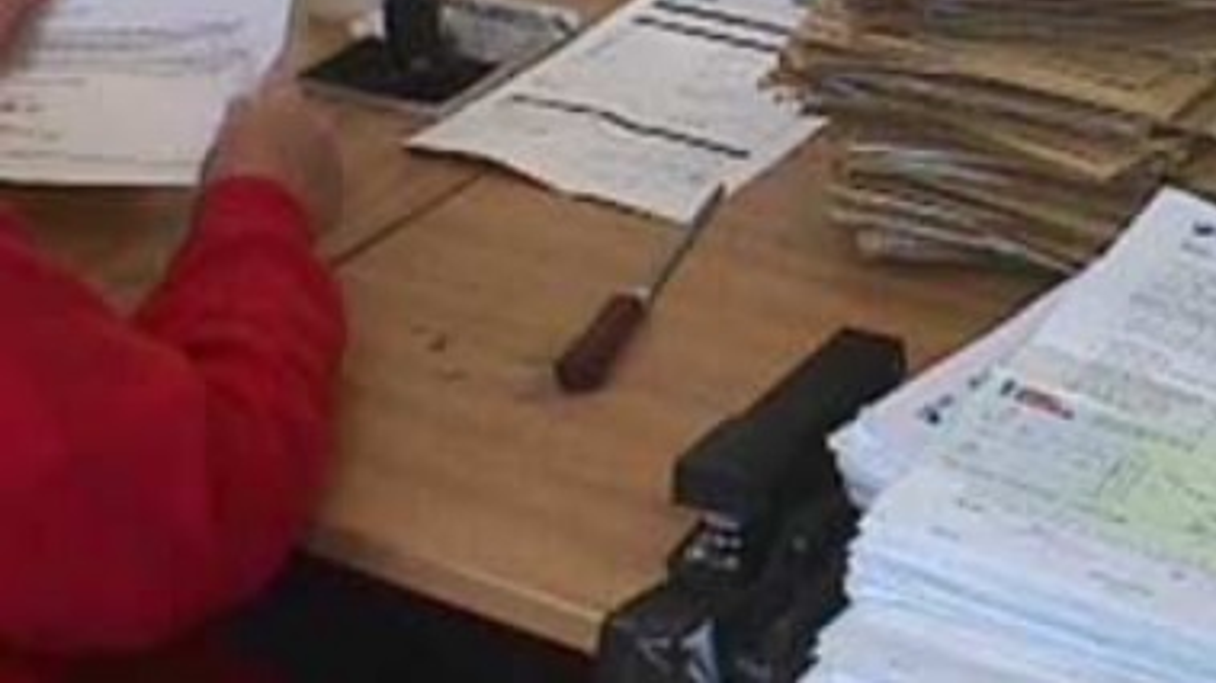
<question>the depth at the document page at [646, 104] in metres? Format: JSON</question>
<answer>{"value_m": 2.61}</answer>
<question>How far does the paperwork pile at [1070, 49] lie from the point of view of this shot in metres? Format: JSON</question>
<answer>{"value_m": 2.37}</answer>
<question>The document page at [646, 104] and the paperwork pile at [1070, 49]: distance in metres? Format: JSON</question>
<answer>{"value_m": 0.36}</answer>
